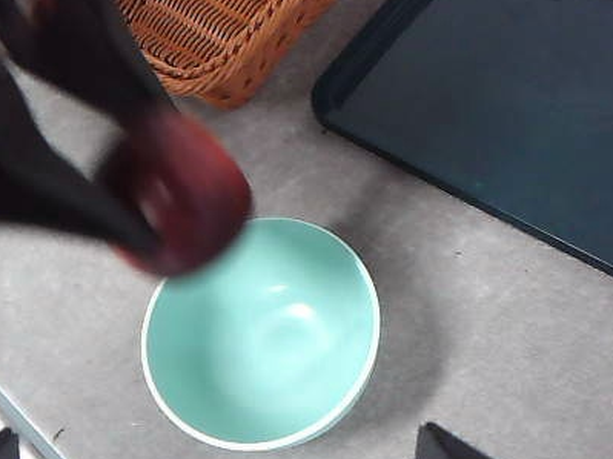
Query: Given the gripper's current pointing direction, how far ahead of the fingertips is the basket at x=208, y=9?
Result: 44.3 centimetres
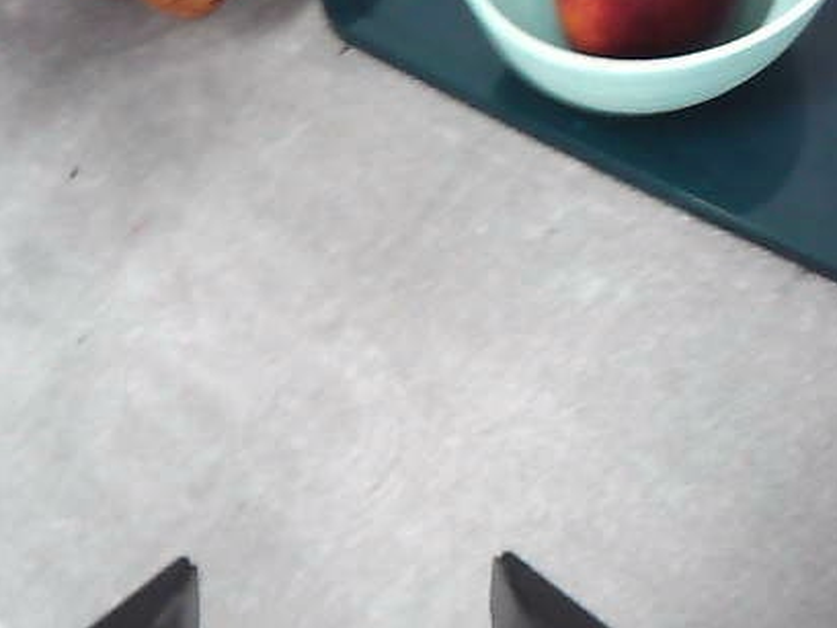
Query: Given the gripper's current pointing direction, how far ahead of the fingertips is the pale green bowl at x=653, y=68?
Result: 17.6 centimetres
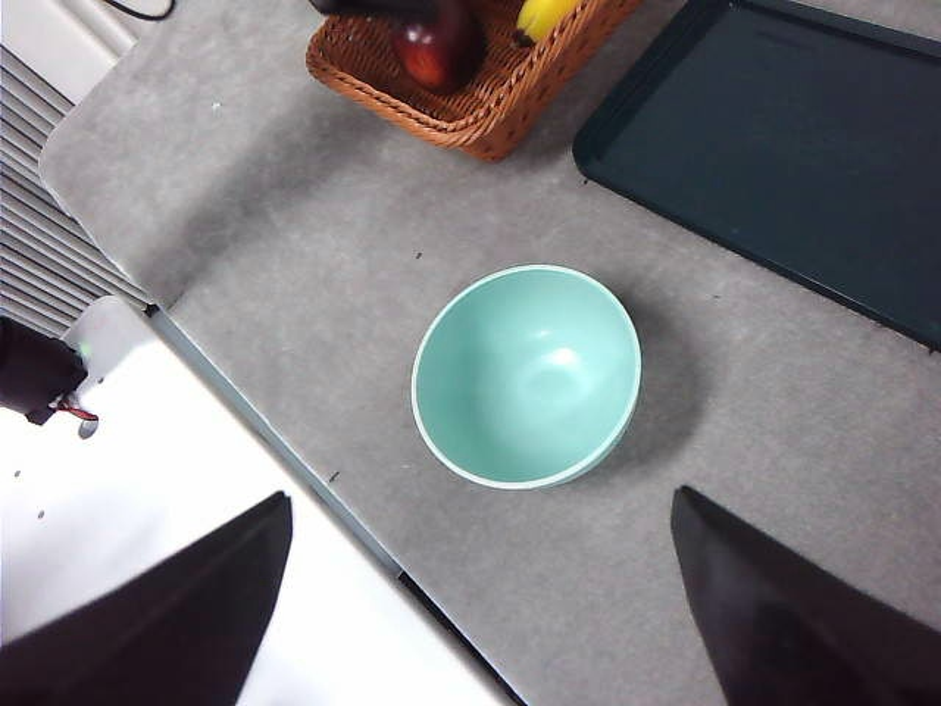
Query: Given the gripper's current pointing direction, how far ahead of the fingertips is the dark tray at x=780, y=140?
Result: 30.1 centimetres
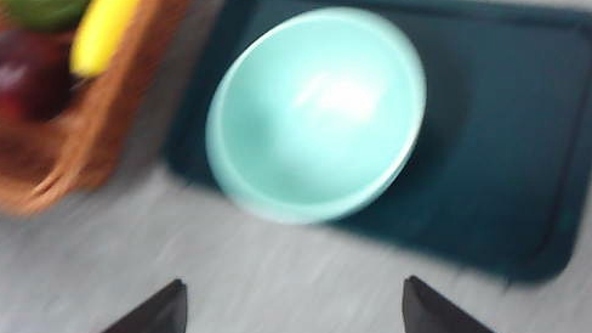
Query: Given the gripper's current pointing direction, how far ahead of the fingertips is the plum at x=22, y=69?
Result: 28.8 centimetres
